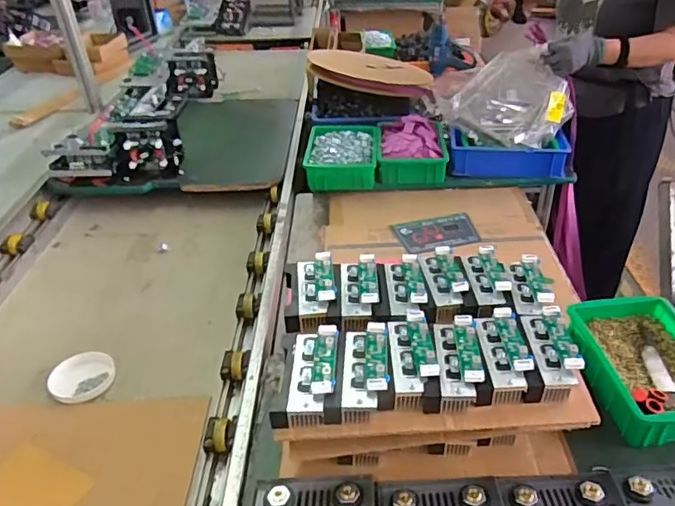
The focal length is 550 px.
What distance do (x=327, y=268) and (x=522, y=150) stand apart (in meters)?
0.743

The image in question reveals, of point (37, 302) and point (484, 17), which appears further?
point (484, 17)

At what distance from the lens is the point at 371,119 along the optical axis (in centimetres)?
153.8

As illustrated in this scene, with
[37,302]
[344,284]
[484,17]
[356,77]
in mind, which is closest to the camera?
[344,284]

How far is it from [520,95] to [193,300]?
100.0cm

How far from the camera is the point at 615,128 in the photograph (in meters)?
1.482

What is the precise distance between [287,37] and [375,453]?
2.298 m

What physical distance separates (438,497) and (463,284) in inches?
11.66

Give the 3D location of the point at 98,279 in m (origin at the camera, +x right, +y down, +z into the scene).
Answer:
(-0.510, 0.058, 1.237)

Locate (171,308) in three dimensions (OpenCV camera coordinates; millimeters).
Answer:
(-334, 113, 1152)

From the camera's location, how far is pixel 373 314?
0.783 m

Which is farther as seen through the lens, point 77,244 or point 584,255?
point 584,255

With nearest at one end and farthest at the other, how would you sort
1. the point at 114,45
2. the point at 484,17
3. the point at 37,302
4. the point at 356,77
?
1. the point at 37,302
2. the point at 484,17
3. the point at 356,77
4. the point at 114,45

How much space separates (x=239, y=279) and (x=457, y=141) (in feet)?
2.251

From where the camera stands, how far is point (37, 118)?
177.1 centimetres

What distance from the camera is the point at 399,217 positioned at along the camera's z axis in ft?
4.369

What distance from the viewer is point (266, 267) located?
1135mm

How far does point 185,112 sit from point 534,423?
58.35 inches

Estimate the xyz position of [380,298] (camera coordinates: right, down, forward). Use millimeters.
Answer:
(63, 66, 796)

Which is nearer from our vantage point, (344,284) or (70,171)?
(344,284)

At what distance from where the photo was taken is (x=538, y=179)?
4.466 feet

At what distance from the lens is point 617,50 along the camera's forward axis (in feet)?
4.234

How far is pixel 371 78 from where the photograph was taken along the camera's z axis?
1638 mm
